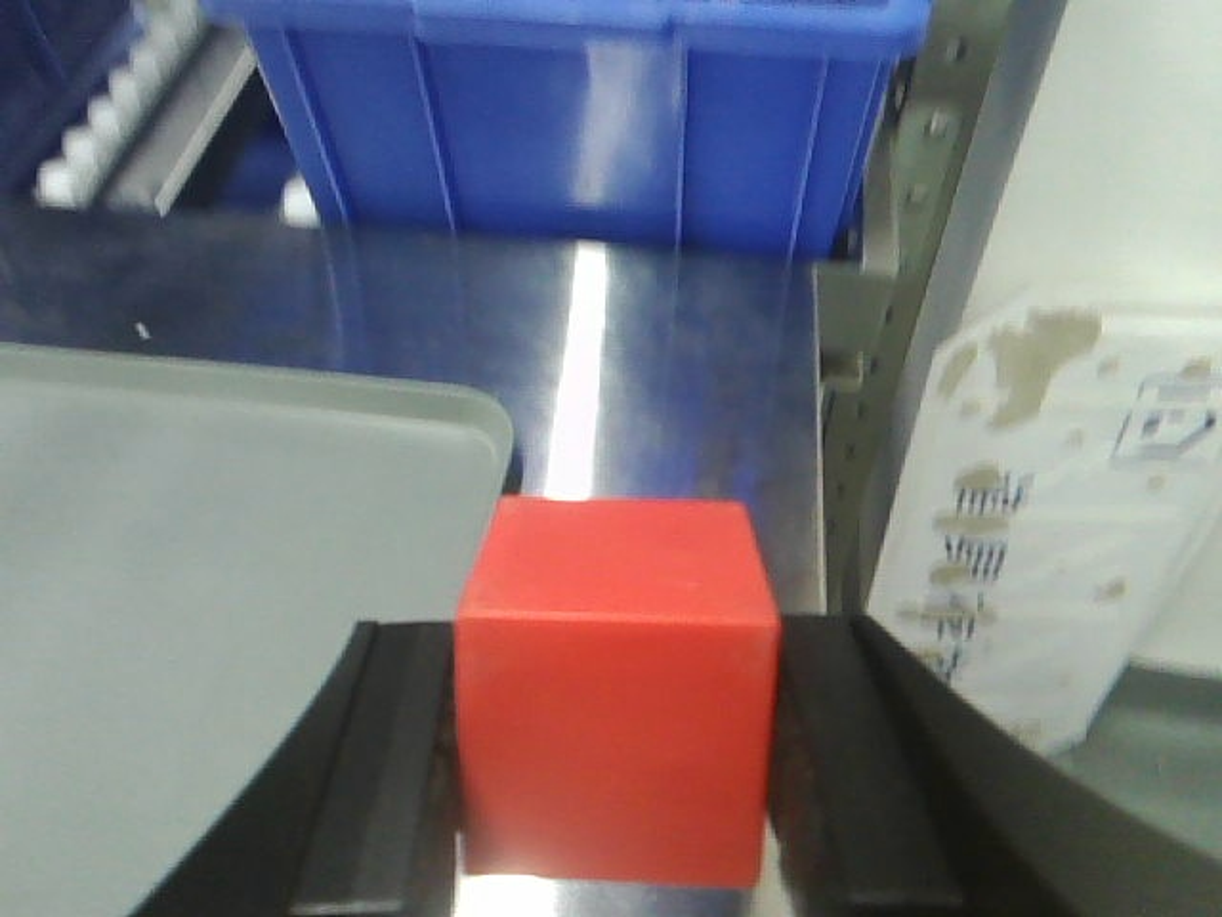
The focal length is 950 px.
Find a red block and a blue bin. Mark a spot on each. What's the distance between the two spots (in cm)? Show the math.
Red block: pixel (617, 639), depth ≈ 9.9 cm
Blue bin: pixel (673, 123), depth ≈ 47.5 cm
Gap across the image ≈ 17.7 cm
Depth gap = 47.5 - 9.9 = 37.6 cm
Total distance = sqrt(gap across the image^2 + depth gap^2) = sqrt(17.7^2 + 37.6^2) = 41.6 cm
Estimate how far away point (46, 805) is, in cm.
31.2
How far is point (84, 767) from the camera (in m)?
0.321
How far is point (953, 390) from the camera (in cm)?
81.3
